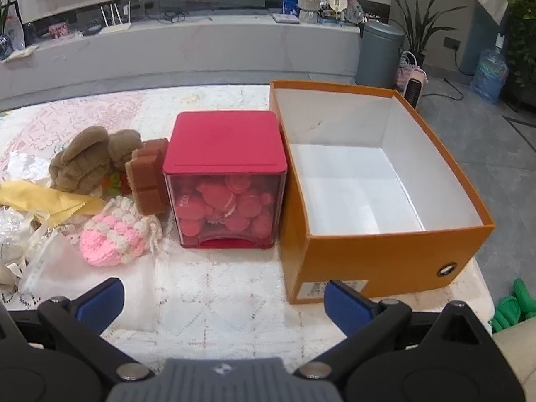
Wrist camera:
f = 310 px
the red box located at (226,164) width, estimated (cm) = 11
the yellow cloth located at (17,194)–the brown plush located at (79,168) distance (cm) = 10
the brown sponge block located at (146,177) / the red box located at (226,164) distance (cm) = 10
